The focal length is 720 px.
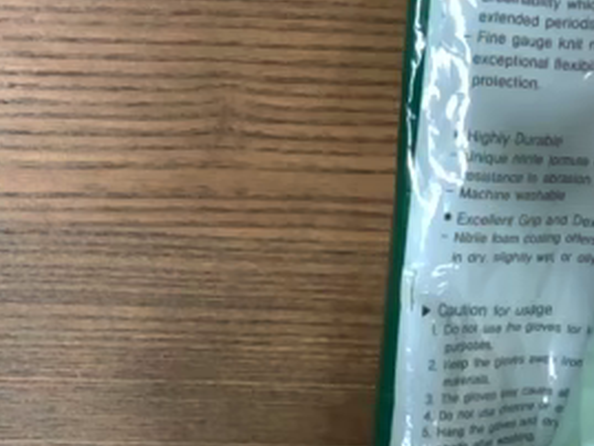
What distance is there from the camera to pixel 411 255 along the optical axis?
0.135 m

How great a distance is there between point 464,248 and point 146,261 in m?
0.064

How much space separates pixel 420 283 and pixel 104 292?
65 millimetres

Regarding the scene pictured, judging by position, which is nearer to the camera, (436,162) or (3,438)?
(436,162)

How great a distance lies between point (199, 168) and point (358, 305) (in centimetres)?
4.4

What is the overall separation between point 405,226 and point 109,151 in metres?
0.060

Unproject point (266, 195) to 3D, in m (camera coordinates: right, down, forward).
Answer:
(-0.006, -0.005, 0.146)

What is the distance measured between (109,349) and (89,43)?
2.45 inches

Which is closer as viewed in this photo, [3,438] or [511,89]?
[511,89]

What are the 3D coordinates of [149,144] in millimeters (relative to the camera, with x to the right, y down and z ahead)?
(-29, -15, 143)

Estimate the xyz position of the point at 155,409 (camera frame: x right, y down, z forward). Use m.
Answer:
(-0.031, 0.041, 0.153)

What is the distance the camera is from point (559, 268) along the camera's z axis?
0.454 feet

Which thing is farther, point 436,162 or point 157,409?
point 157,409

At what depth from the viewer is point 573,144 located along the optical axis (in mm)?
132

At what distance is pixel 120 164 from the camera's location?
0.143 metres

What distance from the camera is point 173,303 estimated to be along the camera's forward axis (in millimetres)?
149

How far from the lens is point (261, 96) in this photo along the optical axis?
0.142 meters

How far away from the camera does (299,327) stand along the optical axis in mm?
151

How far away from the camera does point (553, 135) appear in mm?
131

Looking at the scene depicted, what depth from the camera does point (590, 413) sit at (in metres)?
0.130
